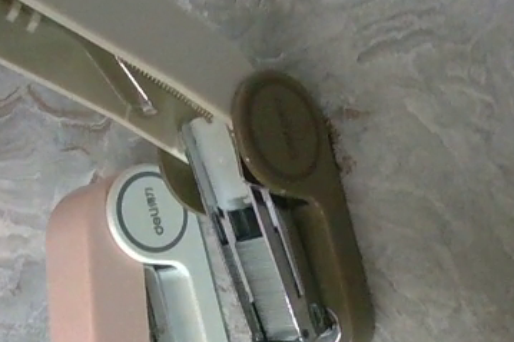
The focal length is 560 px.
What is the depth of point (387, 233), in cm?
11.7
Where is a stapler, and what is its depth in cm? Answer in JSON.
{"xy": [136, 319], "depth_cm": 13.7}
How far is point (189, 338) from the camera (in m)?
0.152
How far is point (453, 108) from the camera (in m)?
0.103
